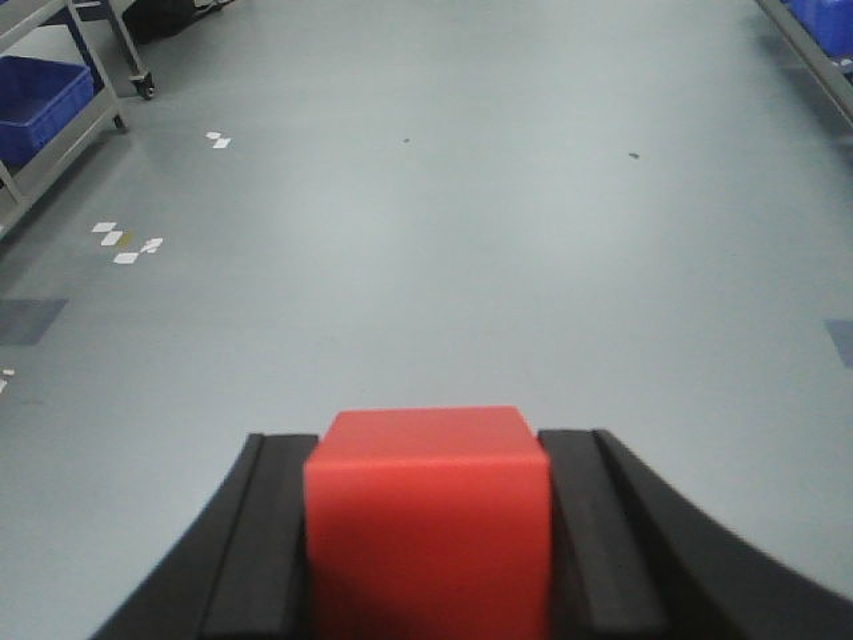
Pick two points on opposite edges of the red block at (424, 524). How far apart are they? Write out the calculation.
Physical size ≈ 3.4 cm
Edges: (307, 524), (549, 524)
Size in pixels = 549 − 307 = 242 px
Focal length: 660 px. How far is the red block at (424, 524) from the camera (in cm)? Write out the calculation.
Depth = focal length × physical size / size in pixels = 660 × 3.4 / 242 = 9.3 cm
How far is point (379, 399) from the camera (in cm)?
137.8
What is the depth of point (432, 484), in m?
0.093
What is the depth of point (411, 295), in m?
1.598
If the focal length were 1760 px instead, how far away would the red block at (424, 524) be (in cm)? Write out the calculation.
Depth = focal length × physical size / size in pixels = 1760 × 3.4 / 242 = 24.7 cm
